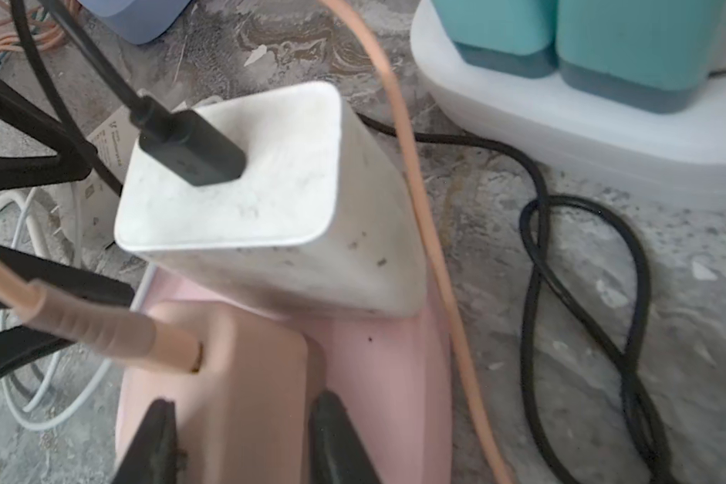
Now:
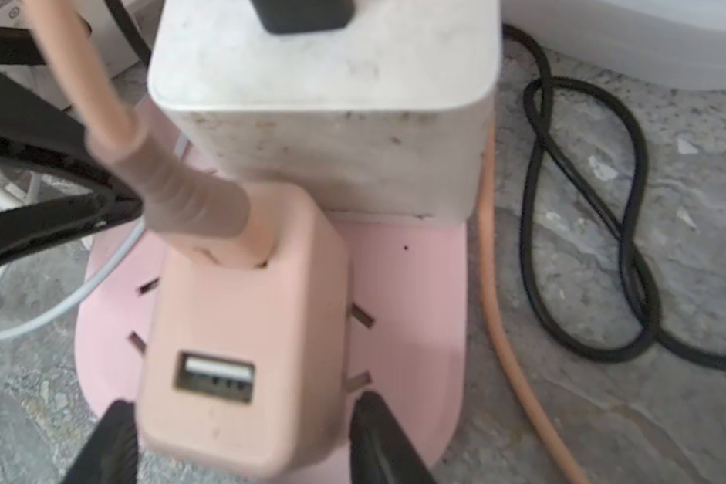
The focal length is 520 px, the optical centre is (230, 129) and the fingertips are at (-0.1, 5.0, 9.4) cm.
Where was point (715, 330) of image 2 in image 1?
out of view
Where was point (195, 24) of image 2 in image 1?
[147, 179]
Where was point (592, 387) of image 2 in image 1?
out of view
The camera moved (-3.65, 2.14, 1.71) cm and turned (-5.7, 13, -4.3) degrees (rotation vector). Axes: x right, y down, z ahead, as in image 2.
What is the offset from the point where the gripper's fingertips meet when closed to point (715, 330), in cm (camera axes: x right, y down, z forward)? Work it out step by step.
Same point in image 1: out of view, so can't triangulate
Estimated depth: about 11.7 cm
Right of the camera: about 11.0 cm
Down from the camera: about 4.2 cm
From the fingertips = (right, down, depth) - fingertips = (11.0, 4.2, 11.7) - (-0.1, 5.0, 9.4) = (11.1, -0.8, 2.3) cm
Would closing now pinch that exact spot? no
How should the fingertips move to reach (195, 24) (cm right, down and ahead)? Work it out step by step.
Same point in image 1: (147, 179)
Lens distortion: small
Without the rotation = (147, 179) rotated by (5.7, -13, 4.3) degrees = (18, 117)
Shift in x = 18 - 195 = -177 px
Pixels from centre = 18 - 230 = -212 px
Depth = (focal length * move right - pixels from centre * move ahead) / shift = (520 * (-3.65) - (-212) * 1.71) / (-177) = (-1898 - (-362.52)) / (-177) = -1535.48 / (-177) = 8.7 cm
Right of the camera: about -0.6 cm
Down from the camera: about -1.6 cm
From the fingertips = (right, down, depth) - fingertips = (-0.6, -1.6, 8.7) - (-0.1, 5.0, 9.4) = (-0.5, -6.6, -0.7) cm
Would closing now pinch that exact spot? no
